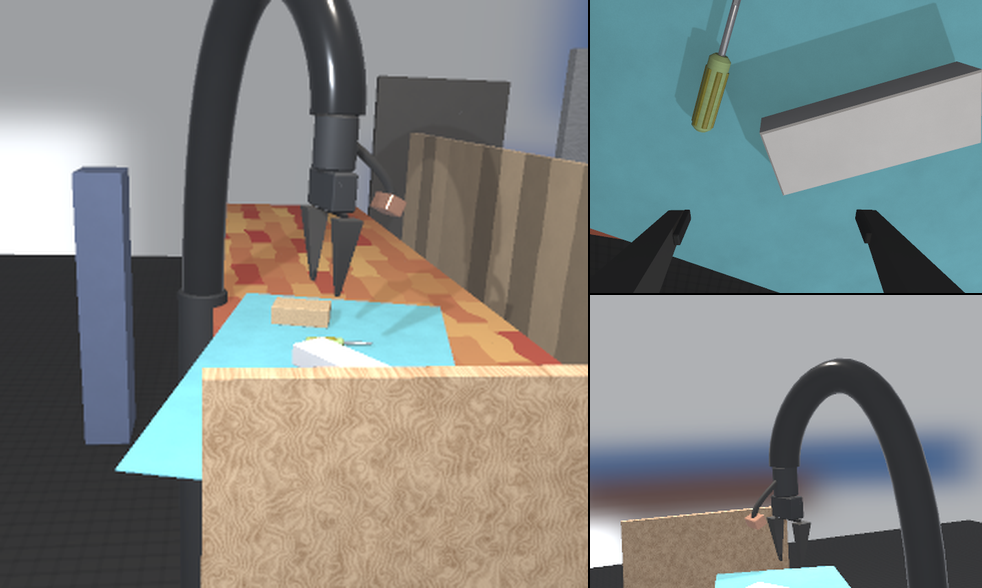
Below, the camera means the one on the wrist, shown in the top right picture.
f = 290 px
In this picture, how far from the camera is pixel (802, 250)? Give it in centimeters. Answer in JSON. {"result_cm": 29.0}
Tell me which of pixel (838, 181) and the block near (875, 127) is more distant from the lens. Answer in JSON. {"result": "pixel (838, 181)"}
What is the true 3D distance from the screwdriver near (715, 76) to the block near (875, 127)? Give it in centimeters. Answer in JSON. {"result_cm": 11.4}
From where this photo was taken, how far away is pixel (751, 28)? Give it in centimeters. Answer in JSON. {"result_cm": 19.6}
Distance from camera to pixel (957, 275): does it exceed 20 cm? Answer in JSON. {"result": true}
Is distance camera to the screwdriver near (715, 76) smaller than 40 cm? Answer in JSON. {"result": true}
